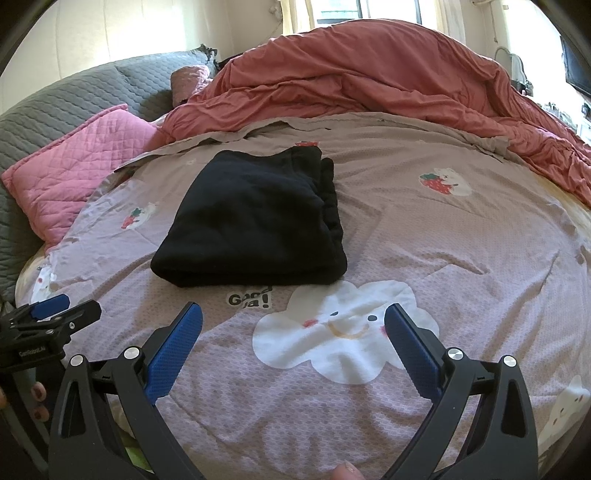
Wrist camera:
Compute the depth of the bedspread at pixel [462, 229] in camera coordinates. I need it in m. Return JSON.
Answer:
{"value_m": 0.227}
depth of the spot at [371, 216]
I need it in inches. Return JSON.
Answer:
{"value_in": 10.8}
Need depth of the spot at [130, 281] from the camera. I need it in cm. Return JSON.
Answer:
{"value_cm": 23.8}
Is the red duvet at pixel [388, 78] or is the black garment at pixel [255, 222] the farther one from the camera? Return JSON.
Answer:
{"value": "red duvet"}
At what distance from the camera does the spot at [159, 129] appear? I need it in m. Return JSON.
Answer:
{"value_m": 0.743}
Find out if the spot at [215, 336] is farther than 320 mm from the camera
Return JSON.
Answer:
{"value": false}
